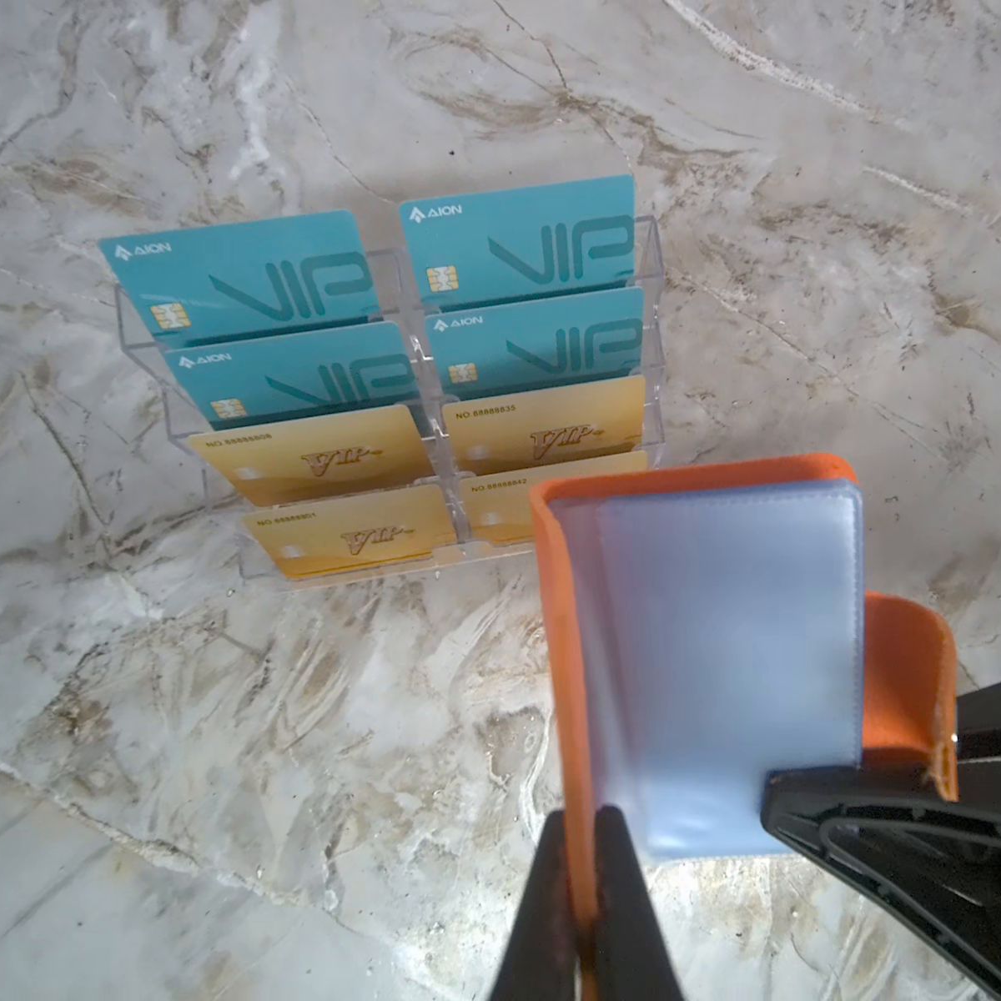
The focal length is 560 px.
Query: Please estimate the real-world length of the blue card at (511, 244), taking its longest visible dimension. Measure in centimeters.
Result: 8.5
Query: Is it the blue card at (511, 244) or the gold credit card at (361, 450) that's closer to the camera?
Result: blue card
